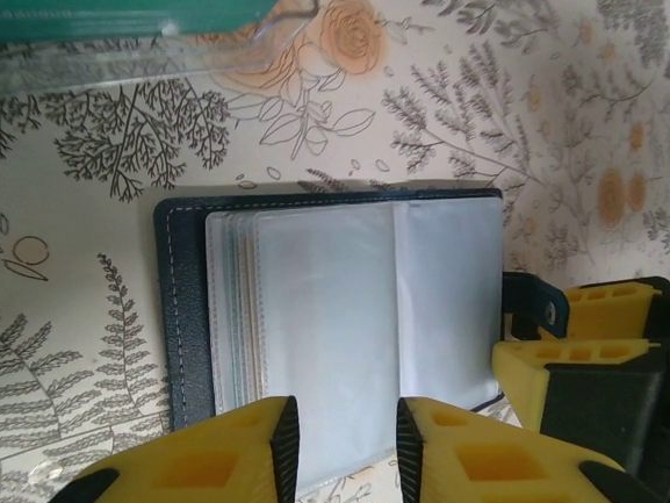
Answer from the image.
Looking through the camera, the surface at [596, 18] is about 267 millimeters away.
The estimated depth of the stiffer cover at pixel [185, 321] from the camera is 130 millimeters.
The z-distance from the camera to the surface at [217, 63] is 137 millimeters.
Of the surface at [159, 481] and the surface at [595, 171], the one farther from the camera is the surface at [595, 171].
